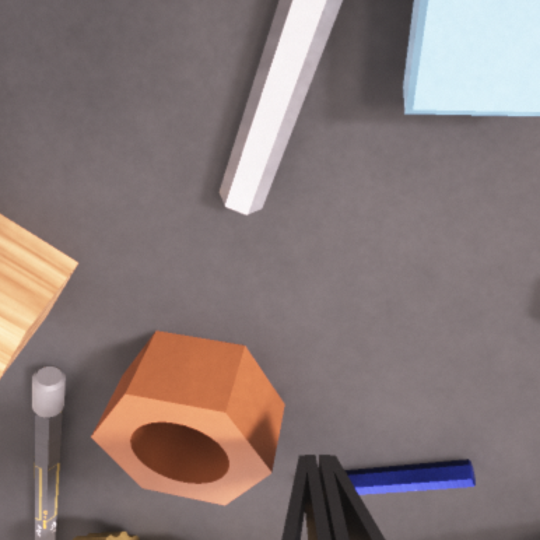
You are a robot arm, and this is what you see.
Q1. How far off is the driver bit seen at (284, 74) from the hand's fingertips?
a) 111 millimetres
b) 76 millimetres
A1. b) 76 millimetres

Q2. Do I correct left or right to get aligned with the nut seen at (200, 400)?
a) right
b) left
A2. b) left

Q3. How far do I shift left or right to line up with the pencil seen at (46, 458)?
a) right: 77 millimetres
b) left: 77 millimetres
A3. b) left: 77 millimetres

